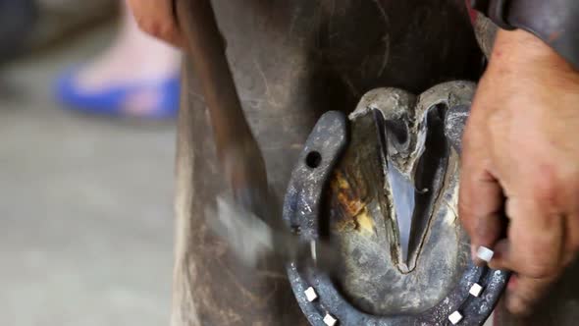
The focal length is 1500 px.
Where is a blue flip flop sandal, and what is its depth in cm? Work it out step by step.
Pixel: (120, 98)
Edges: (56, 94), (178, 101)
Size in the image = √((178 - 56)² + (101 - 94)²) = 122 px
True size ≈ 21.0 cm
Depth = focal length · true size / size in the image = 1500 · 21.0 / 122 = 258.2 cm
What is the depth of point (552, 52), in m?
0.95
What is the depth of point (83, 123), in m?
2.55
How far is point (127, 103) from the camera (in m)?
2.56
